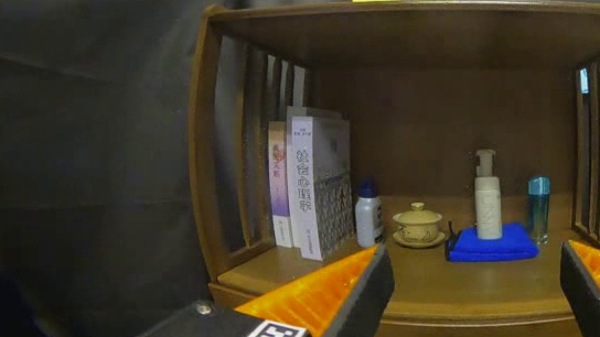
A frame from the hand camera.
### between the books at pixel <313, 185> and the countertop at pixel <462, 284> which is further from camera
The books is further.

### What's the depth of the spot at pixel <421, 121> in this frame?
Its depth is about 64.6 cm.

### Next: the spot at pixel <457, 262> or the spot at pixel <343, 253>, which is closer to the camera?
The spot at pixel <457, 262> is nearer.

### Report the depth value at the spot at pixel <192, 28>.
That's 109.0 cm.

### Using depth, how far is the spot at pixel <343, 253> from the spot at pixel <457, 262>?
~18.1 cm

